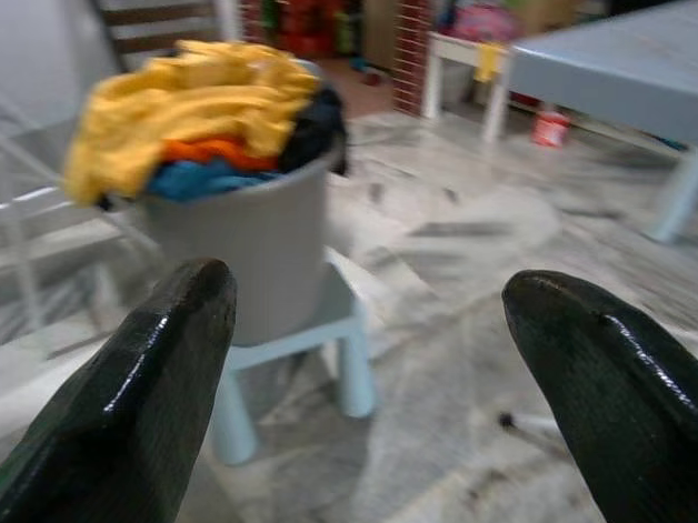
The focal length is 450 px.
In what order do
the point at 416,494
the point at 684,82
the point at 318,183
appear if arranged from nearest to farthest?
the point at 684,82 → the point at 318,183 → the point at 416,494

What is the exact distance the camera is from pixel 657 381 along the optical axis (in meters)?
0.06

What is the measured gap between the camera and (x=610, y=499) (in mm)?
70

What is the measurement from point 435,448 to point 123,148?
0.78 metres

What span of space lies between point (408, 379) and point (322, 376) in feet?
0.65

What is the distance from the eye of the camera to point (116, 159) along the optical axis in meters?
0.51

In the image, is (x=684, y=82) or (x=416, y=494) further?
(x=416, y=494)

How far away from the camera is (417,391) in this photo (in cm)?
102.1

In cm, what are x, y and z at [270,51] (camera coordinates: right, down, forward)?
(-11.9, -31.9, 68.6)

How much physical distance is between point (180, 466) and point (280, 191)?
497mm

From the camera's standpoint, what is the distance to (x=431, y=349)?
1118 mm

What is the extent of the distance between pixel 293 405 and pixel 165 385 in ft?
3.22

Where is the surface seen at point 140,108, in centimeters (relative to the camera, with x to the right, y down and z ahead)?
(-24.5, -18.1, 53.3)

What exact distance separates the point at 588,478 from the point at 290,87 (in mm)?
653

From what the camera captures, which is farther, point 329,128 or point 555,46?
point 329,128

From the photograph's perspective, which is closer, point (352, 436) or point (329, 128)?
point (329, 128)

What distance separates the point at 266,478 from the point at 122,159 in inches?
25.87

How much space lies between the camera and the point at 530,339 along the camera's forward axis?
0.307 feet

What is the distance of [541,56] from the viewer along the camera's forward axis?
1.521 ft

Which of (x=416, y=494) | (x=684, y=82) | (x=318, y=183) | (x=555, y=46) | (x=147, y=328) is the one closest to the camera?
(x=147, y=328)

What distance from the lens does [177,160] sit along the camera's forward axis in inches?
19.54

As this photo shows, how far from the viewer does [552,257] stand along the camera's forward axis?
1.41 meters

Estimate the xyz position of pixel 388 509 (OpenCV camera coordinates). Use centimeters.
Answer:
(7.3, 45.8, 83.4)
